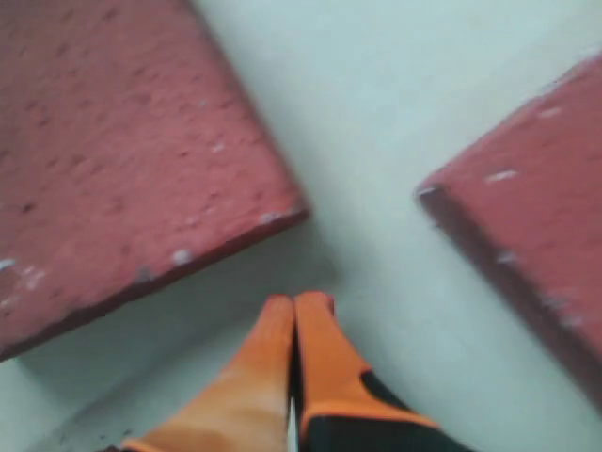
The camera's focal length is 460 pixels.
The spot at (177, 406) is farther from the camera than the spot at (32, 285) by 4.4 cm.
The photo places the spot at (287, 140) at a depth of 15.4 cm.
As far as I can tell, the spot at (160, 81) is 11.1 cm from the camera.
Seen from the camera, of the spot at (546, 206) and the spot at (484, 54) the further one is the spot at (484, 54).
The range from the camera to the spot at (548, 256) is 9.8 cm.
Measured point to point, the spot at (160, 81) and the spot at (177, 406) are 10.5 cm apart.
